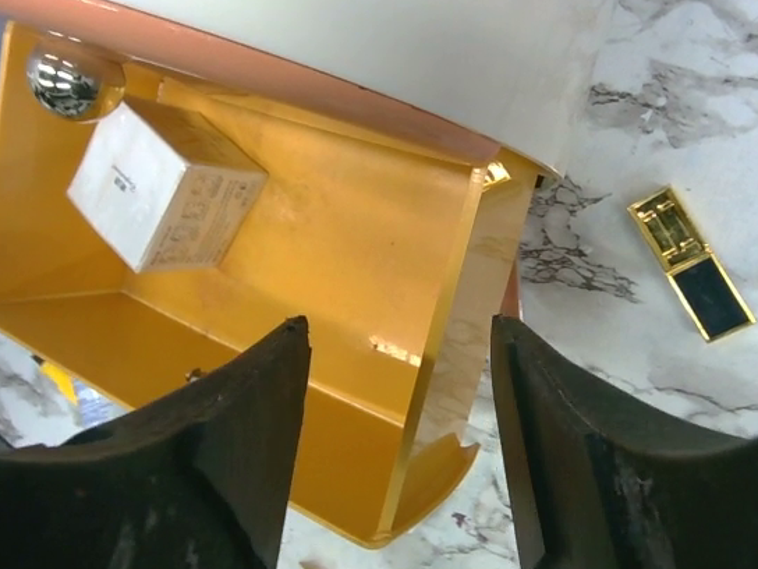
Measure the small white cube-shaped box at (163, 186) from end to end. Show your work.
Real size ~ 7.2 cm
Edges: (111, 247), (214, 128)
Apparent size = sqrt((214 - 111)**2 + (247 - 128)**2) = 157 px
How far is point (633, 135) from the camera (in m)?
0.284
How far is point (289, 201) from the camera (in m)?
0.254
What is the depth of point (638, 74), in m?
0.282
